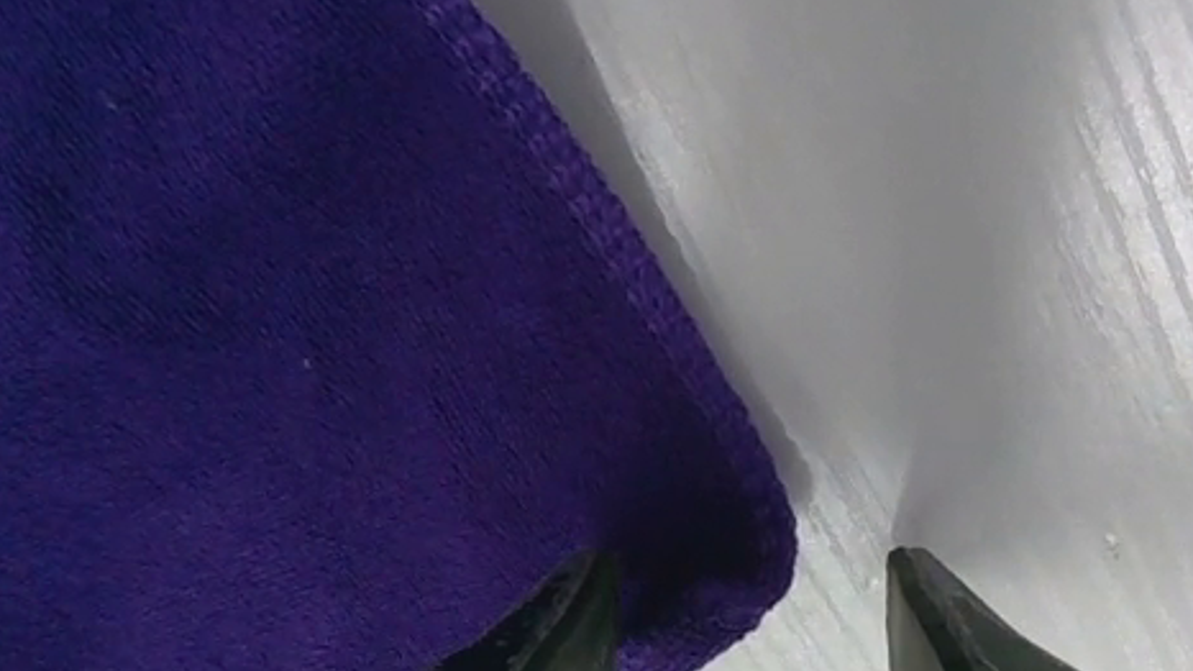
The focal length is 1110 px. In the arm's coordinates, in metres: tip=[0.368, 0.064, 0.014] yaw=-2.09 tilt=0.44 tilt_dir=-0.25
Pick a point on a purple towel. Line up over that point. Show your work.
Purple towel: at (195, 362)
Going straight down, the gripper lands at: (751, 555)
Offset right in the image: about -0.074 m
Offset up in the image: about 0.026 m
Image right, in the arm's axes = (cos(yaw), sin(yaw)) = (cos(-2.09), sin(-2.09)) = (-0.496, -0.868)
Image up, in the arm's axes = (-sin(yaw), cos(yaw)) = (0.868, -0.496)
Move = offset right * image right + offset up * image up = -0.074 * (-0.496, -0.868) + 0.026 * (0.868, -0.496) = (0.059, 0.051) m
Goal = tip + move = (0.368, 0.064) + (0.059, 0.051) = (0.427, 0.115) m
Length of the move = sqrt(0.059^2 + 0.051^2) = 0.078 m
Lined up already (within 0.02 m)? 0.078 >= 0.02, so no
